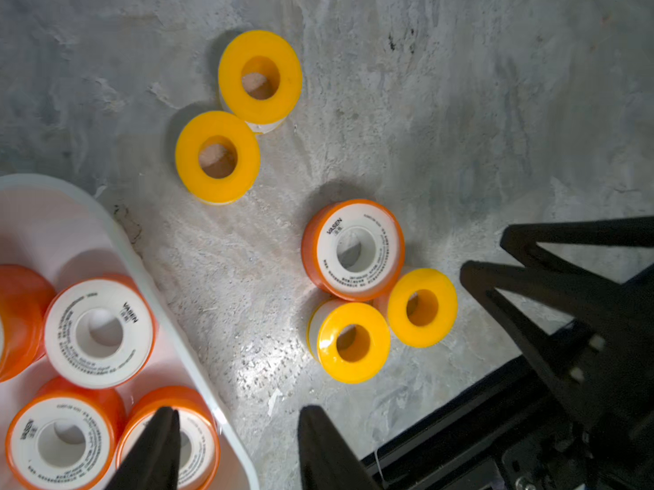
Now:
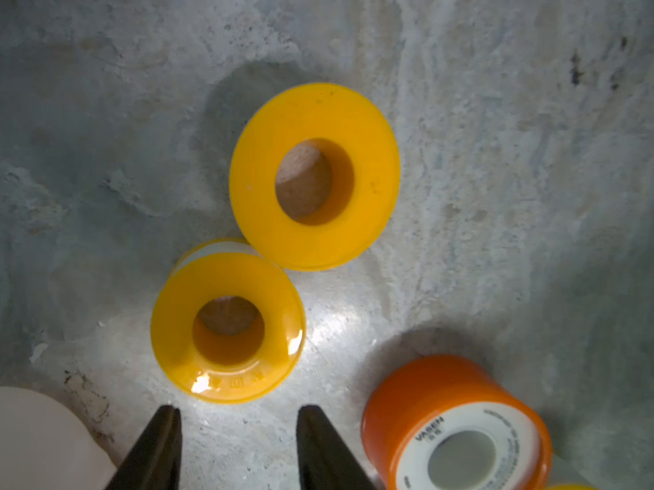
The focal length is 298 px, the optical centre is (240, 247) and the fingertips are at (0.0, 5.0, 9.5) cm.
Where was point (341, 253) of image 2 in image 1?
[277, 114]
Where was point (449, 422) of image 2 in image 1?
[345, 222]
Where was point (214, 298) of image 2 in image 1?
[210, 138]
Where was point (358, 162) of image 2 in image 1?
[281, 68]
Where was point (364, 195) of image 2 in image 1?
[285, 84]
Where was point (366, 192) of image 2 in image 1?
[286, 82]
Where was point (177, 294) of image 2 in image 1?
[189, 133]
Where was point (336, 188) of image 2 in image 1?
[273, 90]
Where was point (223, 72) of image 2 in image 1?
[214, 34]
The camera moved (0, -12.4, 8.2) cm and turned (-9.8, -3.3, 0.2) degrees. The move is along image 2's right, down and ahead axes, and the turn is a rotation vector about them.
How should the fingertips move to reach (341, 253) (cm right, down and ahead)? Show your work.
Match in image 1: (277, 114)
Lens distortion: small, but non-square pixels can throw off triangulation
Depth ≈ 10.9 cm
Right of the camera = (x − centre x) × depth / focal length = (341 − 240) × 10.9 / 298 = 3.7 cm
Down from the camera = (y − centre y) × depth / focal length = (253 − 247) × 10.9 / 298 = 0.2 cm
From the fingertips = (right, down, depth) − fingertips = (3.7, 0.2, 10.9) − (0.0, 5.0, 9.5) = (3.7, -4.8, 1.4) cm
Between the fingers? no
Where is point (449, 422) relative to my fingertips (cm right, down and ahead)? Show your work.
Match in image 1: (345, 222)
Lens distortion: small
With the camera's turn undone = (345, 222) rotated by (9.8, 3.3, -0.2) degrees = (368, 168)
Parallax in y = 168 − 422 = -254 px
Pixels from centre = 168 − 247 = -79 px
Depth = (focal length × move down − pixels from centre × move ahead) / parallax = (298 × (-12.4) − (-79) × 8.2) / (-254) = (-3695.2 − (-647.8)) / (-254) = -3047.4 / (-254) = 12.0 cm
Right of the camera ≈ 8.5 cm
Down from the camera ≈ 6.6 cm
From the fingertips = (right, down, depth) − fingertips = (8.5, 6.6, 12.0) − (0.0, 5.0, 9.5) = (8.5, 1.6, 2.5) cm
Between the fingers? no
